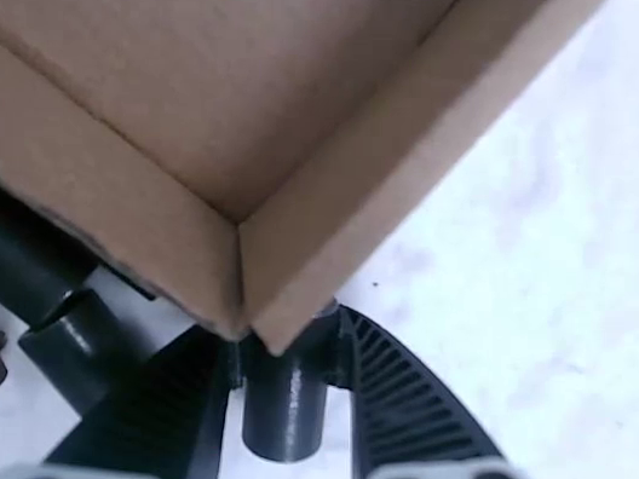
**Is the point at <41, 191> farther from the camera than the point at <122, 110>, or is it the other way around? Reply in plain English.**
Looking at the point at <41, 191> and the point at <122, 110>, the one further back is the point at <122, 110>.

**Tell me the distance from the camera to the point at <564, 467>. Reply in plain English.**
In camera coordinates, the point at <564, 467> has a depth of 147 mm.

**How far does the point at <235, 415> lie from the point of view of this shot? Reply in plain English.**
The camera sees the point at <235, 415> at a depth of 142 mm.

